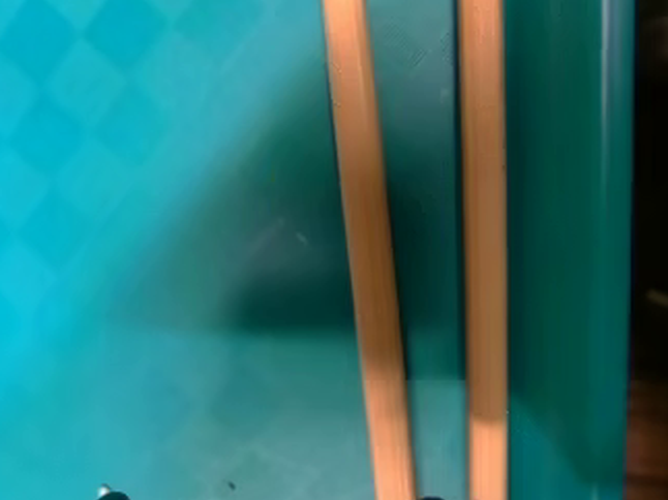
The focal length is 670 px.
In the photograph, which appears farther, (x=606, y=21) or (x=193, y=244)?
(x=193, y=244)

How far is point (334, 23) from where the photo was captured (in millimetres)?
114

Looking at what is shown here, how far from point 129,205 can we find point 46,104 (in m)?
0.03

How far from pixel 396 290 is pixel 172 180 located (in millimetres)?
45

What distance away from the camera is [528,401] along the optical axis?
11.5 centimetres

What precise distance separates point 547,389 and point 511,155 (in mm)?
39

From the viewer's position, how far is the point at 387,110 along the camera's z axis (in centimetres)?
11.7

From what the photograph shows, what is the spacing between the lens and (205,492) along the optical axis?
5.06 inches

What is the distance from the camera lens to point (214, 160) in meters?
0.12

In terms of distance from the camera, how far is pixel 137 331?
12.6cm

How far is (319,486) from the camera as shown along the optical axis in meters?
0.13

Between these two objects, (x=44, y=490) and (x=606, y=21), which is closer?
(x=606, y=21)

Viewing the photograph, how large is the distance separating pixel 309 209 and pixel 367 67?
0.085ft

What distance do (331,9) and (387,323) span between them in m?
0.05

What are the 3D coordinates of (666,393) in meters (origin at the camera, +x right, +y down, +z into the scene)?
(0.057, 0.025, 0.119)

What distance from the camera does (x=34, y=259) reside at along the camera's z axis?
0.13 metres

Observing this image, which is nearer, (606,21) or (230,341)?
(606,21)

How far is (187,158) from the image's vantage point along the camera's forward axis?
0.399 feet

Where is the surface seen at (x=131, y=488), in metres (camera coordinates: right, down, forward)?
(-0.041, 0.049, 0.131)

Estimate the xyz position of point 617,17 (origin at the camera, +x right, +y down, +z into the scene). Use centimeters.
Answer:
(3.9, -3.3, 10.0)

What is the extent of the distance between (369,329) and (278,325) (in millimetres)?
17
